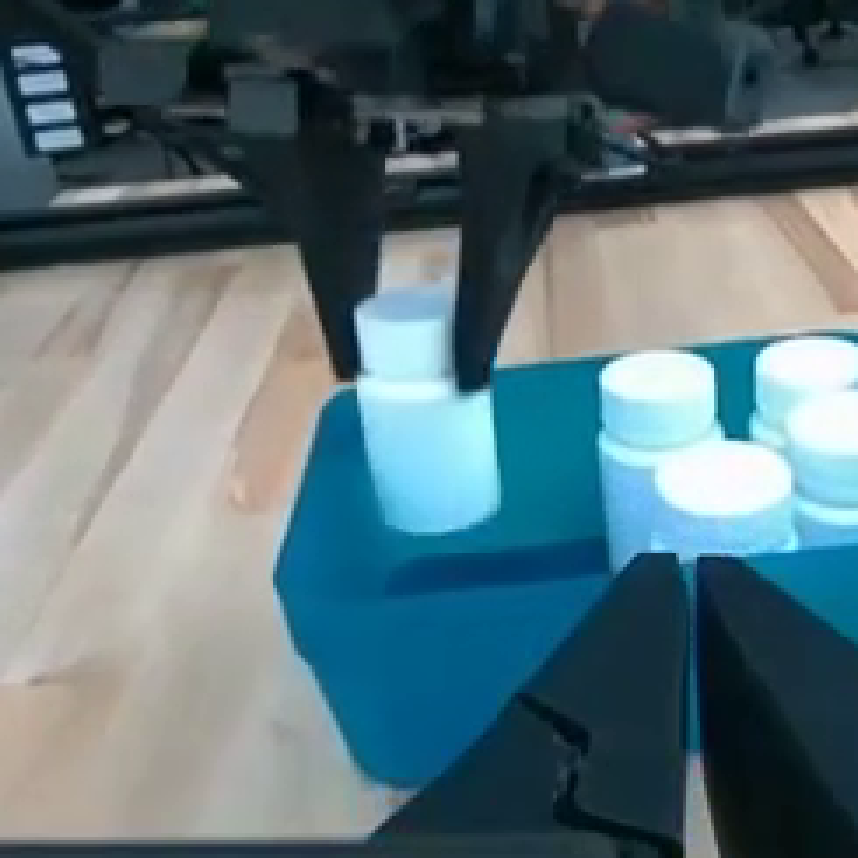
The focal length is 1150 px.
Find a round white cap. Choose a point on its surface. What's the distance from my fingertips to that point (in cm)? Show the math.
Where the fingertips would meet: pixel (713, 617), depth ≈ 10.9 cm
Round white cap: pixel (660, 386), depth ≈ 36.3 cm
Forward = object depth - fingertip depth = 36.3 - 10.9 = 25.4 cm
Right of the fingertips ≈ 0.8 cm
Down from the fingertips ≈ -3.0 cm
Total distance = √(forward² + right² + down²) = √(25.4² + 0.8² + (-3.0)²) = 25.6 cm
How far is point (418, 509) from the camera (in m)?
0.356
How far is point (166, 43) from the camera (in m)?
0.319
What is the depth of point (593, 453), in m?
0.398
